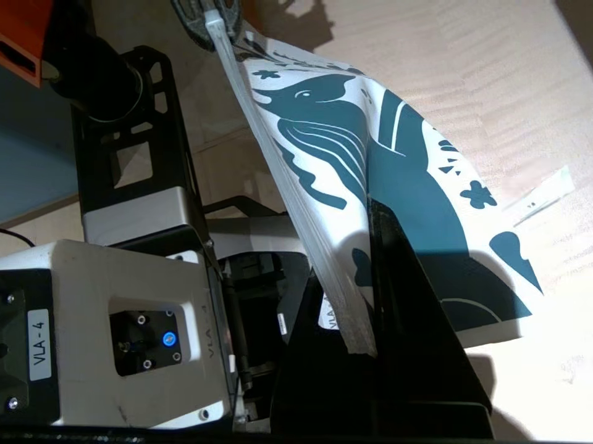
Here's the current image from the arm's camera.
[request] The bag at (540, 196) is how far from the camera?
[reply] 0.239 m
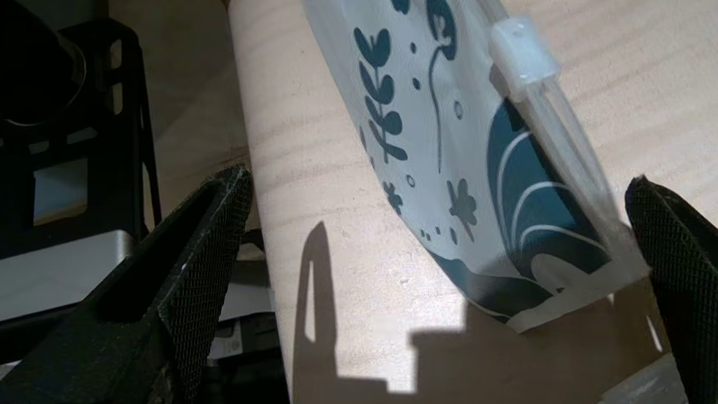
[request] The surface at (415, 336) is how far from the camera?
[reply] 0.161 m
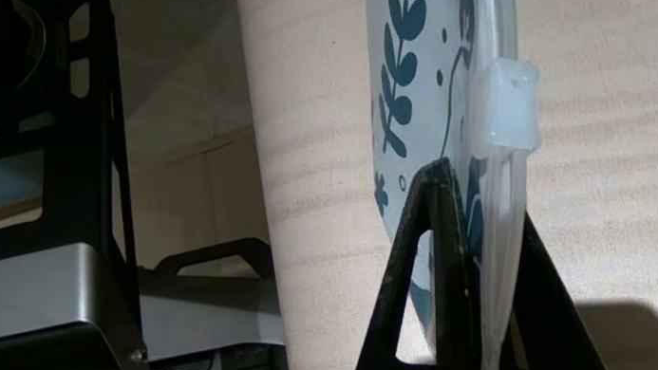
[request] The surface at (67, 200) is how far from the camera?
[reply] 0.435 m
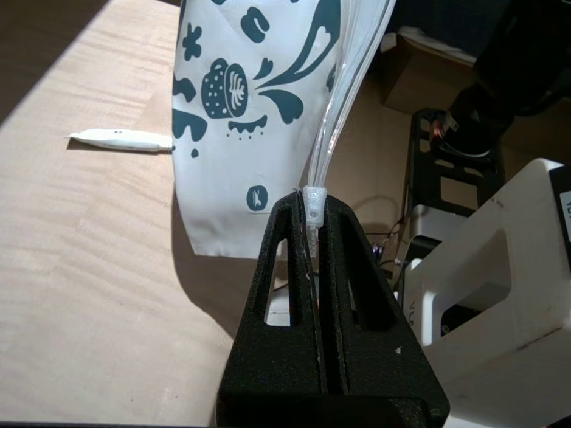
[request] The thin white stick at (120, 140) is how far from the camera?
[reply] 0.275 m
